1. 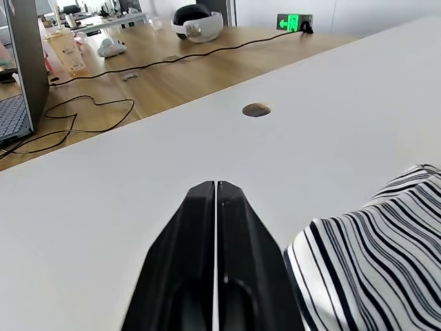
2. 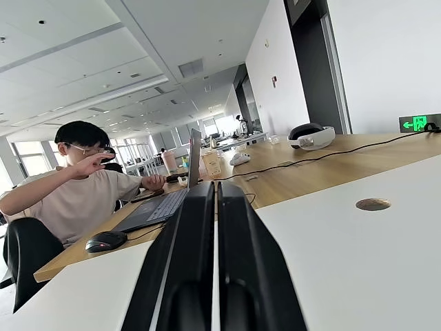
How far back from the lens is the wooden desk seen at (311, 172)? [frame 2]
That's 616 millimetres.
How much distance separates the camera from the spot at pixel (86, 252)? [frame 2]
I'd estimate 541 millimetres.
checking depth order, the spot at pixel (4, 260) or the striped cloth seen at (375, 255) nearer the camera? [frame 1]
I'd say the striped cloth seen at (375, 255).
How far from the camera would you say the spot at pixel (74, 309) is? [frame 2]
Estimated at 313 millimetres.
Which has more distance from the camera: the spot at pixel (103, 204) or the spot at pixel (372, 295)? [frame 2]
The spot at pixel (103, 204) is further.
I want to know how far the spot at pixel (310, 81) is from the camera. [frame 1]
It's roughly 400 millimetres from the lens.
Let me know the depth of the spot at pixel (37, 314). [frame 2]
It's about 329 millimetres away.
